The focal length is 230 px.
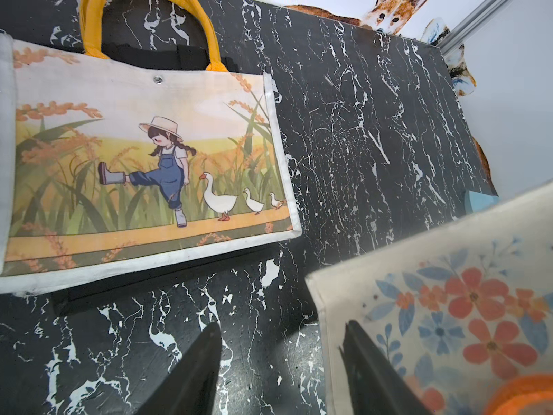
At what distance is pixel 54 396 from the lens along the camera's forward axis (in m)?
0.242

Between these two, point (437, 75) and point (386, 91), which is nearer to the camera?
point (386, 91)

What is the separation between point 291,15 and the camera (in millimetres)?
470

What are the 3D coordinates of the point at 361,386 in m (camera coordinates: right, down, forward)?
(0.029, 0.056, 0.078)

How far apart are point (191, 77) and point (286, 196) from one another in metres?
0.219

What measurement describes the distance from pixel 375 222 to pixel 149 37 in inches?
18.57

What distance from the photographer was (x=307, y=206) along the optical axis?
15.06 inches

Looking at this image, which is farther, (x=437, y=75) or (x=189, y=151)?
(x=437, y=75)

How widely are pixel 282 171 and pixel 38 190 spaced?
0.909 feet

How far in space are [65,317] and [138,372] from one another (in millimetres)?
96

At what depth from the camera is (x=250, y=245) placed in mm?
310

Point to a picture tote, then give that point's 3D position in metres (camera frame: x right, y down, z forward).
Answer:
(132, 172), at (-0.179, -0.042, 0.294)

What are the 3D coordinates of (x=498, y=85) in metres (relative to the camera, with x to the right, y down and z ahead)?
(0.592, -0.303, 0.587)

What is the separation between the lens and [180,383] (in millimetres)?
65

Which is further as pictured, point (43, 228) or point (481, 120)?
point (481, 120)

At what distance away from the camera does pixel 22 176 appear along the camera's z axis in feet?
0.804

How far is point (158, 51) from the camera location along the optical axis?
36.0 cm

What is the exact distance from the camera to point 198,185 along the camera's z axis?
0.317m
